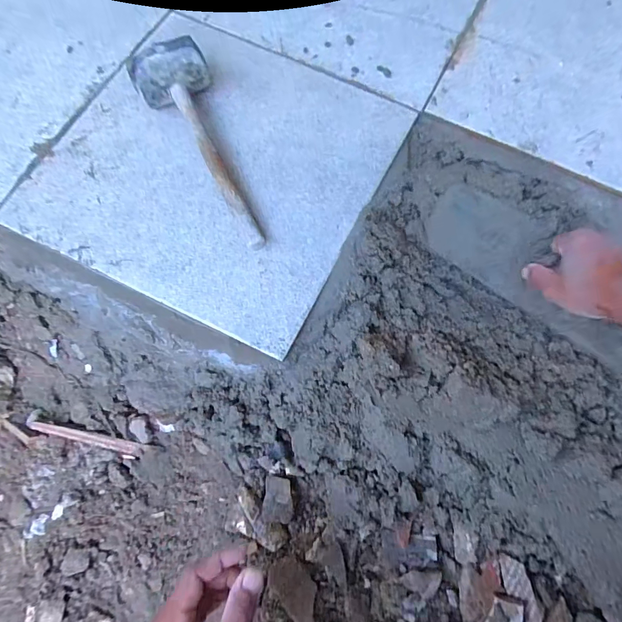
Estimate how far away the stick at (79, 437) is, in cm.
49.1
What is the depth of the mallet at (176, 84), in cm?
50.0
